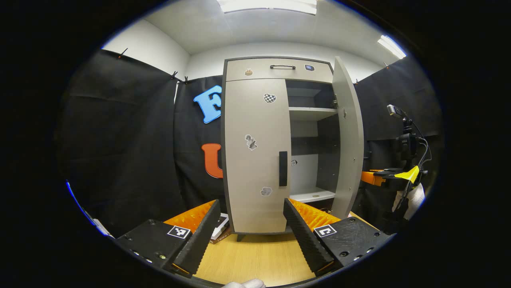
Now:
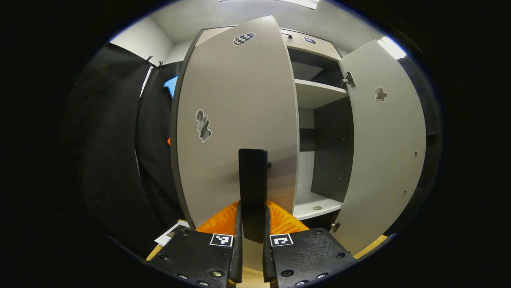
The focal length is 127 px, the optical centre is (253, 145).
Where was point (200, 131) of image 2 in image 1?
[249, 145]
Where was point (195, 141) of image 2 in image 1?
[246, 151]
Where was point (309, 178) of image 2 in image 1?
[312, 173]
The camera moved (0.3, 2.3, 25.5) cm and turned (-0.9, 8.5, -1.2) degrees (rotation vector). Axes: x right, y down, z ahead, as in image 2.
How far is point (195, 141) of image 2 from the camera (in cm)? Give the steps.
In image 1: (246, 151)
Lens distortion: too large to triangulate
Depth by eye ≈ 19.6 cm
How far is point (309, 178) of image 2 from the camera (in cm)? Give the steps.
In image 1: (312, 173)
Lens distortion: too large to triangulate
Depth by eye ≈ 53.4 cm
